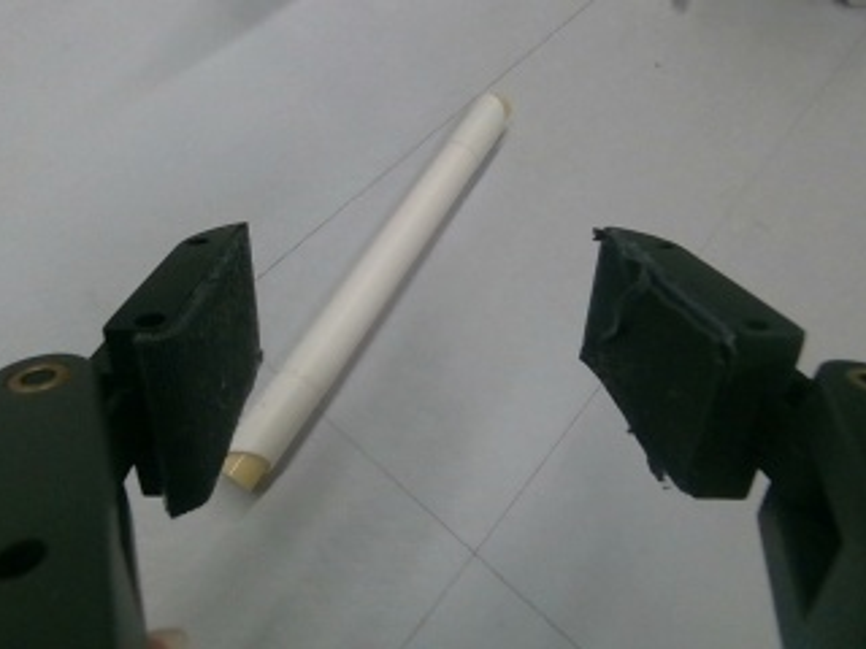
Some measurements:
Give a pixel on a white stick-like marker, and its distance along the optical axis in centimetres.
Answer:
380,271, 16.5 centimetres
